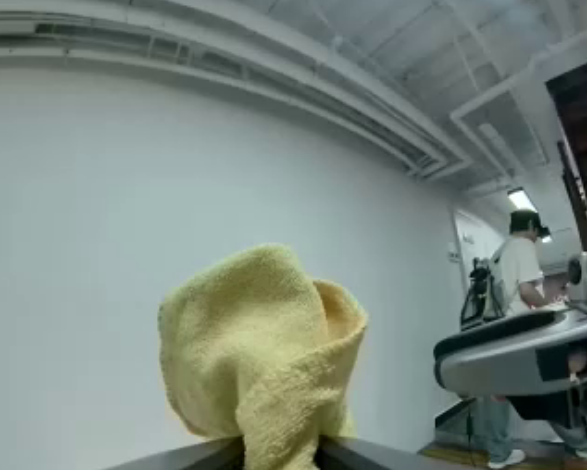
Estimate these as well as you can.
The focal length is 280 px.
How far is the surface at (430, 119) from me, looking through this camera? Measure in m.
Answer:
About 1.94 m
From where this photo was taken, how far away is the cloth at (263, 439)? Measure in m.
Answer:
About 0.07 m
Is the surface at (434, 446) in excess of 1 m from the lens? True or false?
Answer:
True
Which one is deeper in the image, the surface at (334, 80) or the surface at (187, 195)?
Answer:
The surface at (334, 80)
